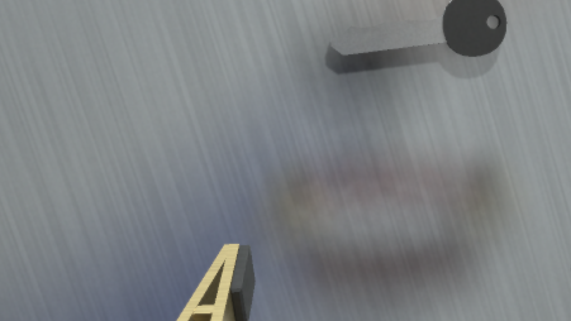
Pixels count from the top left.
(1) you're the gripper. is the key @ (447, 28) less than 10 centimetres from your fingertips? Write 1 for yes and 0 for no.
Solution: 1
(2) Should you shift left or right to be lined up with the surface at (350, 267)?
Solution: left
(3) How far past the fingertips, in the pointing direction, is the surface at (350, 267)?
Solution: ~4.8 centimetres
